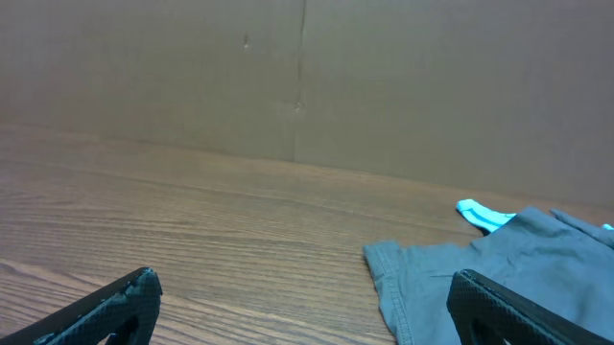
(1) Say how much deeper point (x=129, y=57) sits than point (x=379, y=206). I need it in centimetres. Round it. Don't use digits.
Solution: nine centimetres
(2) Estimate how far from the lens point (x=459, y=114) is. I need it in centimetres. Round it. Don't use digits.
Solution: fifty-six centimetres
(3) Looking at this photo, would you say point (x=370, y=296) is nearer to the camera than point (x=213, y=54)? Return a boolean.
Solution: true
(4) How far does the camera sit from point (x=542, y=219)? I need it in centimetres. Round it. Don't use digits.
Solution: thirty-nine centimetres
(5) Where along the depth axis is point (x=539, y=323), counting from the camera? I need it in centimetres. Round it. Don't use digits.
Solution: six centimetres
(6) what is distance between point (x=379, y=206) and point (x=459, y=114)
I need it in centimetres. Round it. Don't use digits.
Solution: twenty-three centimetres
